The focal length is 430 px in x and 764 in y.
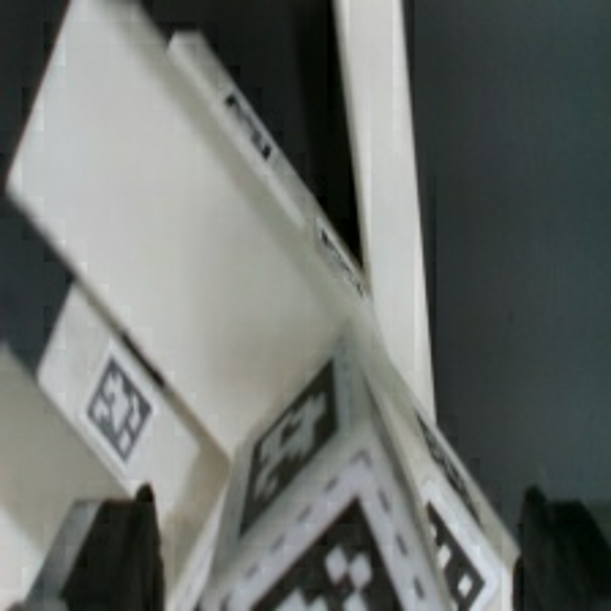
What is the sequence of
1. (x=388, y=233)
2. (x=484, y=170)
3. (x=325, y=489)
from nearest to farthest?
1. (x=325, y=489)
2. (x=388, y=233)
3. (x=484, y=170)

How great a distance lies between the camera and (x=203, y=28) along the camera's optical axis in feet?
0.591

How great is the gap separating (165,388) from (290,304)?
0.096 meters

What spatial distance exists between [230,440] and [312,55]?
113 millimetres

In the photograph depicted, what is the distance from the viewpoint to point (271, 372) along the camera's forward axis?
0.328ft

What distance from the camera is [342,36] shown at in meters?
0.157

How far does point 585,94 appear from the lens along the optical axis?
0.186m

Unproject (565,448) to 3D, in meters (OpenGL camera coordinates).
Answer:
(0.125, -0.041, -0.211)

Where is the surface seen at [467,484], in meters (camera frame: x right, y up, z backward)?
(0.046, -0.030, -0.126)

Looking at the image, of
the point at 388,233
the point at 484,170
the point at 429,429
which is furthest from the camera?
the point at 484,170

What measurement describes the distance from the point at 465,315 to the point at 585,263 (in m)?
0.055

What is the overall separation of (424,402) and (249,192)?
0.102 m

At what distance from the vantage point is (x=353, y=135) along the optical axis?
0.167 m

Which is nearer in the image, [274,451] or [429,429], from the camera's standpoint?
[274,451]

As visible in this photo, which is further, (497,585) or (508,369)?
(508,369)

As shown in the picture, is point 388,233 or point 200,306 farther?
point 388,233

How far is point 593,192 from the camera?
0.193m

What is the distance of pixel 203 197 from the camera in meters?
0.094

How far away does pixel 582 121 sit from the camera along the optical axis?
0.188 metres

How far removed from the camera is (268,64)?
0.183 m

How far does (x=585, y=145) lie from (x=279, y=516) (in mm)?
186

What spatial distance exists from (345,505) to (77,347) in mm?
143

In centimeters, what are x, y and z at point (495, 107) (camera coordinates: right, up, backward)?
(8.0, 4.7, -18.7)
